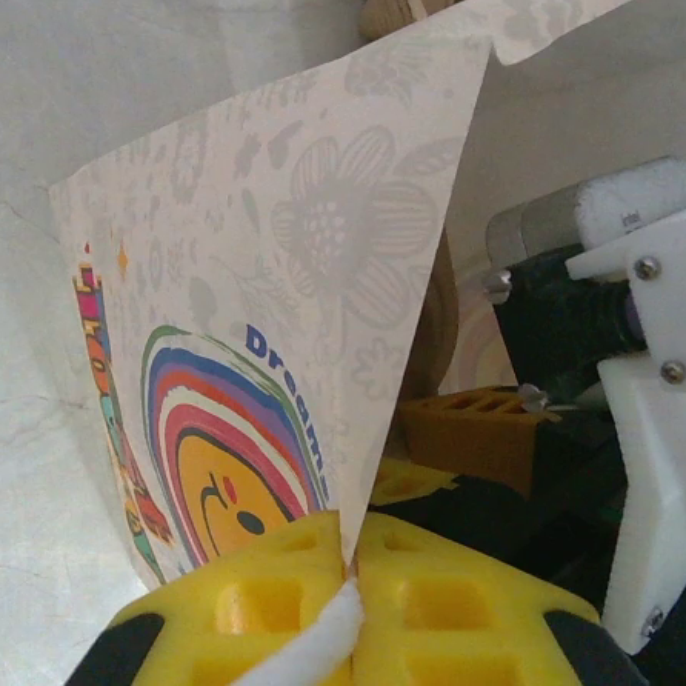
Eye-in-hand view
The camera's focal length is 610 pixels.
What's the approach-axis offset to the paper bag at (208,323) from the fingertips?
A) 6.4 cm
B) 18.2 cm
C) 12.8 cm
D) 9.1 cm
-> A
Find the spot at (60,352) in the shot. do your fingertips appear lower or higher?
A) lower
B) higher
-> A
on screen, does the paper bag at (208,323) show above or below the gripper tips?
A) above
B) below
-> A
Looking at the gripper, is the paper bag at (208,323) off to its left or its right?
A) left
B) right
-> A
